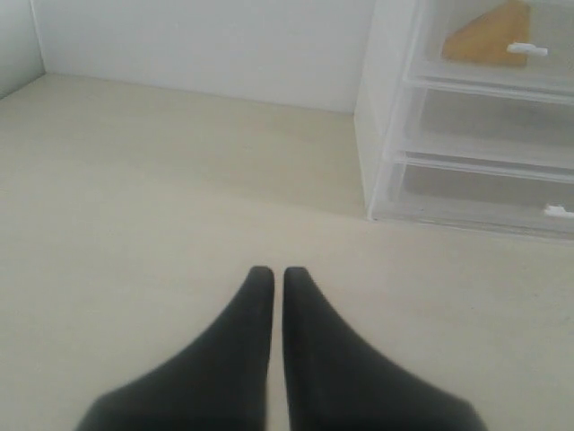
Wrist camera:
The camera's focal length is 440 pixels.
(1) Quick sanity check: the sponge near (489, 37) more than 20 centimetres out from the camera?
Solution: yes
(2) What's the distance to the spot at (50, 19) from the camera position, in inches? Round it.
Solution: 27 inches
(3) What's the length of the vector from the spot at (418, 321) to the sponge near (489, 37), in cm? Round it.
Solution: 25 centimetres
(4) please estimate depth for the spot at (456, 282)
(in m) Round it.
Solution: 0.41 metres
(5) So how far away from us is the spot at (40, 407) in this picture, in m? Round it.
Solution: 0.28 metres
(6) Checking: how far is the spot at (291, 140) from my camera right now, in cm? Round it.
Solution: 61 centimetres
